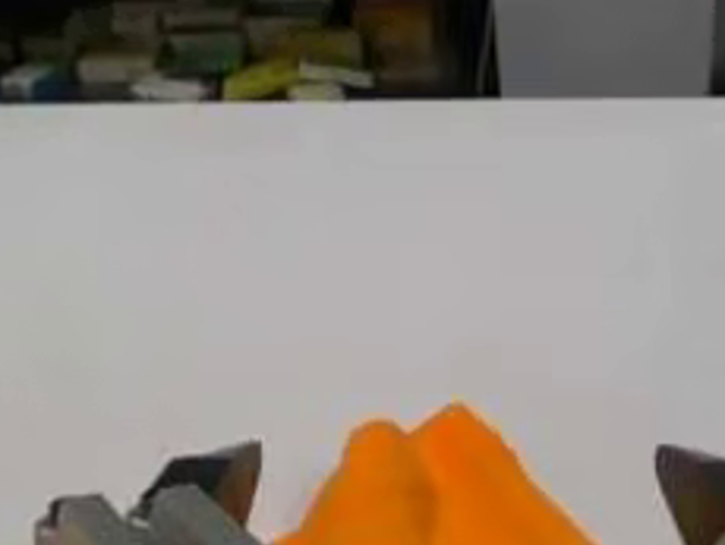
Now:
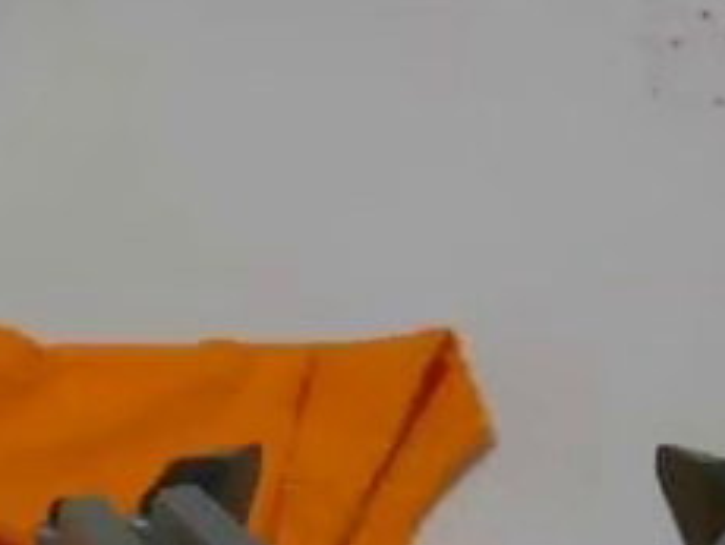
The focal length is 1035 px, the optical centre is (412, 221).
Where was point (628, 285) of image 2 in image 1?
out of view
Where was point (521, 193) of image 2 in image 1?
out of view
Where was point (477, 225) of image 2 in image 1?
out of view
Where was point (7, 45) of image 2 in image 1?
out of view
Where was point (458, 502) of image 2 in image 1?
out of view
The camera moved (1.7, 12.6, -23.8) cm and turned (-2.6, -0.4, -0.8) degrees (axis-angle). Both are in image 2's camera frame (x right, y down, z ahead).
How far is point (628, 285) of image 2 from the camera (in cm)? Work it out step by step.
In image 1: out of view, so can't triangulate
Estimated depth ≈ 38.8 cm
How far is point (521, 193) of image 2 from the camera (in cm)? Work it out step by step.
In image 1: out of view, so can't triangulate
Estimated depth ≈ 43.7 cm
